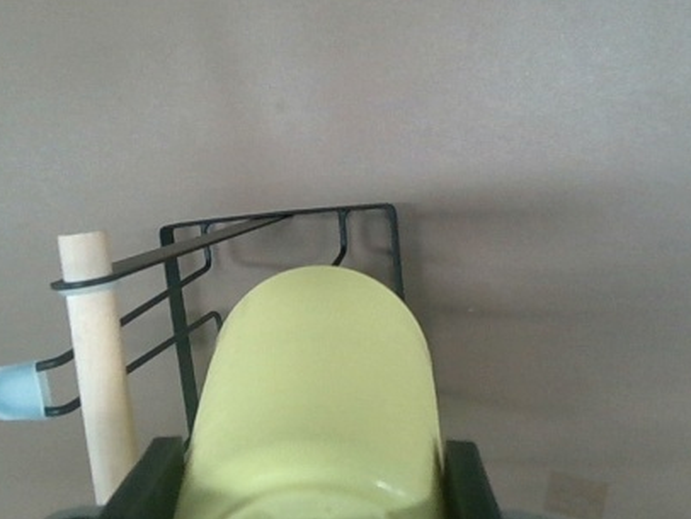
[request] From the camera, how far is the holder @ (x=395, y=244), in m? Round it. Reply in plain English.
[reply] The distance between the lens and the holder @ (x=395, y=244) is 0.35 meters.
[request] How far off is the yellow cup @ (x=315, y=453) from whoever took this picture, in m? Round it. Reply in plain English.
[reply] Along the camera's viewing axis, the yellow cup @ (x=315, y=453) is 0.13 meters out.
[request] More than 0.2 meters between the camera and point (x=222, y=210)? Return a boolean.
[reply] true
